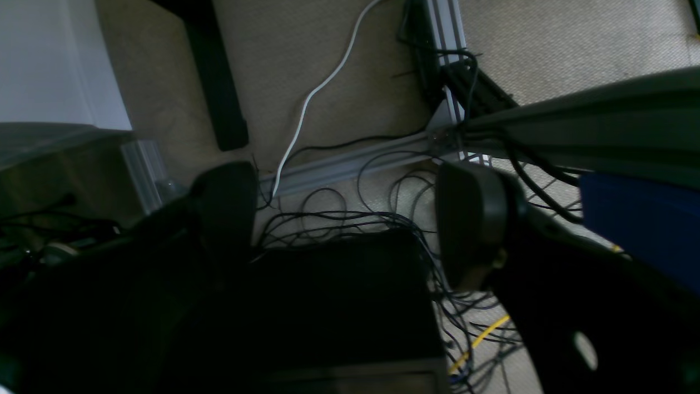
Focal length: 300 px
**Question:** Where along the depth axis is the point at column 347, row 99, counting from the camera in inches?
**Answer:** 30.1

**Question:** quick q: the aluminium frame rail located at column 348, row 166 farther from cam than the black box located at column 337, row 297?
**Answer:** Yep

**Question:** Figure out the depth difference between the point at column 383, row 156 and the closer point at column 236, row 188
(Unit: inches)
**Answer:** 26.1

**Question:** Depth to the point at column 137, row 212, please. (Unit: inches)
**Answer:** 33.3

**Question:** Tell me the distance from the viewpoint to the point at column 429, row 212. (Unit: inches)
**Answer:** 30.7

